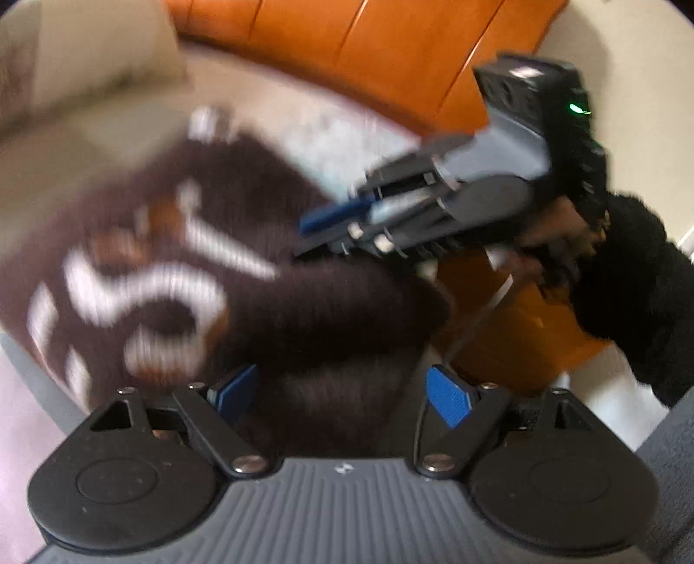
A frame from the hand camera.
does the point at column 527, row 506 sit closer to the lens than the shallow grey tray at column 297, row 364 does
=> No shallow grey tray visible
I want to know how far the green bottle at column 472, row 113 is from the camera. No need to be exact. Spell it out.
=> Can't see any green bottle
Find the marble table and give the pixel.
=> No marble table in this image
